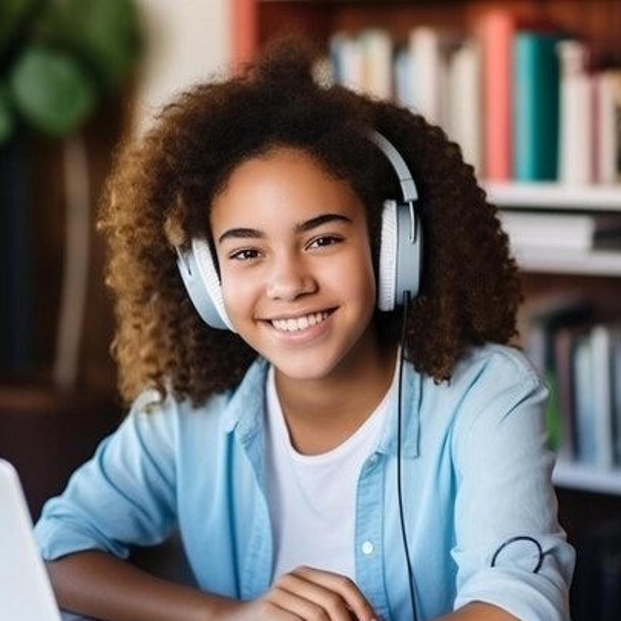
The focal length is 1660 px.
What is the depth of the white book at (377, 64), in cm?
293.9
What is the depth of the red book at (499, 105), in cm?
285.9
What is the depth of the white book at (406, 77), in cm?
293.8
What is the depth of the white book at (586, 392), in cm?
285.7
